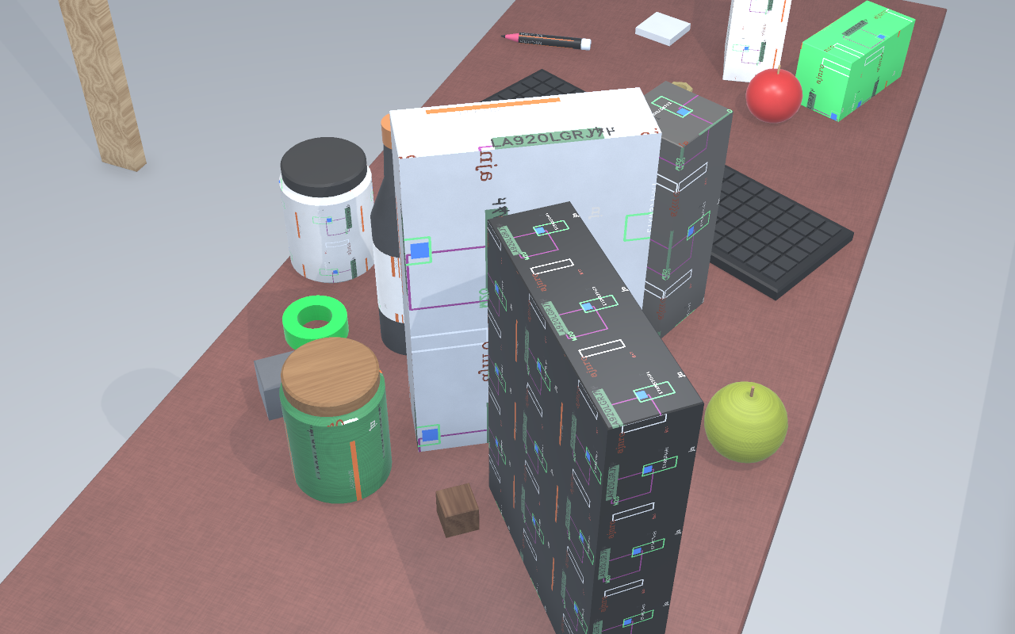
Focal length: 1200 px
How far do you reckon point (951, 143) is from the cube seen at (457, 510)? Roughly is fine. 1.9 m
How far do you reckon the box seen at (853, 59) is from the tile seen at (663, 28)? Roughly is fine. 0.3 m
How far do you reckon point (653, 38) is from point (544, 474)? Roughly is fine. 0.8 m
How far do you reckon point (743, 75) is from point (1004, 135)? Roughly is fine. 1.3 m
